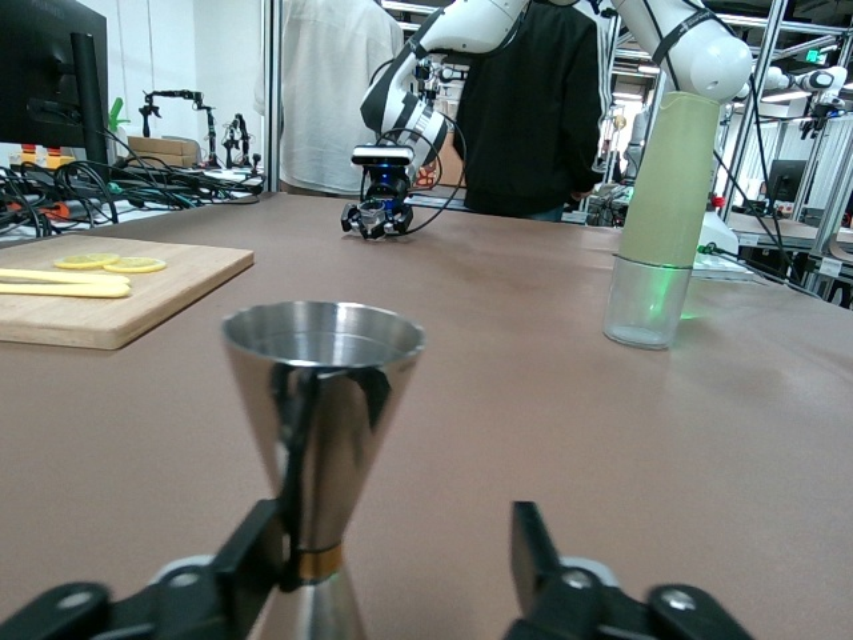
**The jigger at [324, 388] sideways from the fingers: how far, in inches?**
Looks like 0.4 inches to the left.

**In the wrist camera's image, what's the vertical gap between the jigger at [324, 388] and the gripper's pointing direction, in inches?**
Estimate: 2.1 inches up.

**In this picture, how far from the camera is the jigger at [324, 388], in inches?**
It's roughly 4.1 inches from the lens.

